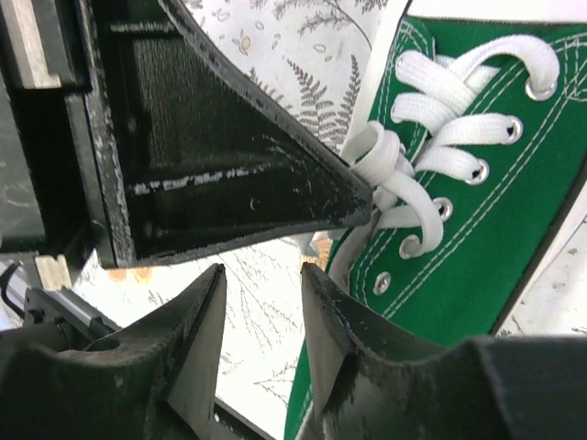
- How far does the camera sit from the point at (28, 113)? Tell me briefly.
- About 83 millimetres.
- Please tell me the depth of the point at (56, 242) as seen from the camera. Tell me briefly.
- 90 millimetres.
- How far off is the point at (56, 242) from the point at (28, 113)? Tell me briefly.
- Approximately 30 millimetres.
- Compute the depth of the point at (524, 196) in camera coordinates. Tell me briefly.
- 146 millimetres from the camera.
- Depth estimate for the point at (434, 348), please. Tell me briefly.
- I'd say 75 millimetres.
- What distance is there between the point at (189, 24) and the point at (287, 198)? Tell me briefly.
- 56 millimetres or so.
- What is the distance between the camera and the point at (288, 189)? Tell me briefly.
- 125 millimetres or so.
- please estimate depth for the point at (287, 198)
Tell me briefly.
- Roughly 125 millimetres.
